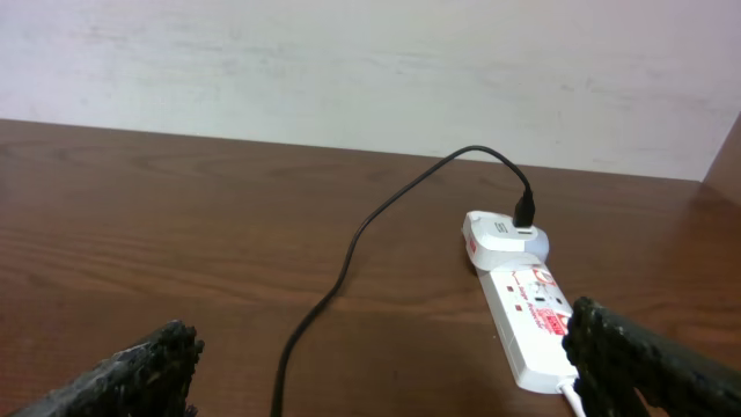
Prompt: gripper to the white adapter located at [507, 249]: go left or go right? Return JSON.
Response: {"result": "right"}

Prompt: How far ahead of your fingertips is the white adapter located at [507, 249], counting only the way the gripper faces? I need it in centimeters. Return JSON.
Response: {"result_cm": 22}

